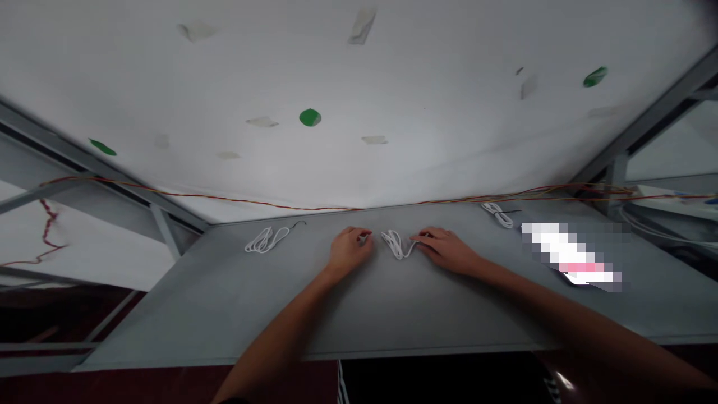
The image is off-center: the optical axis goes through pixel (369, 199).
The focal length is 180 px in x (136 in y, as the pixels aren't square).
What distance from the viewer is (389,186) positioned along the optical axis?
1.674 feet

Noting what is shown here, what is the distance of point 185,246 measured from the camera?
1.811 feet

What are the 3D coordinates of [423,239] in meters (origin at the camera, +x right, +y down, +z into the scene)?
(0.116, 0.113, 0.386)

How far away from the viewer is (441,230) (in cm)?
39.3

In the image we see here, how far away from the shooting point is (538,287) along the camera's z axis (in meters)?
0.283

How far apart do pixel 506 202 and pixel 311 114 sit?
21.71 inches

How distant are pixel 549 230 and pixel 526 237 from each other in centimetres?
19.4

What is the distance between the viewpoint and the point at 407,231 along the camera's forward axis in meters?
0.471

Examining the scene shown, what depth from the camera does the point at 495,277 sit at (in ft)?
0.983

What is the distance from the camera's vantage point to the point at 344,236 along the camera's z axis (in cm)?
37.2

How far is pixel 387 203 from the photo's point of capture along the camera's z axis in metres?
0.549

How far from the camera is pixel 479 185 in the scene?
0.498 m

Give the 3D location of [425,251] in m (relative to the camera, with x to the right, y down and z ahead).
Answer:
(0.123, 0.150, 0.392)

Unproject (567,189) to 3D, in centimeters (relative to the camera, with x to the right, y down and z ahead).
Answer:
(57.8, -4.1, 52.2)
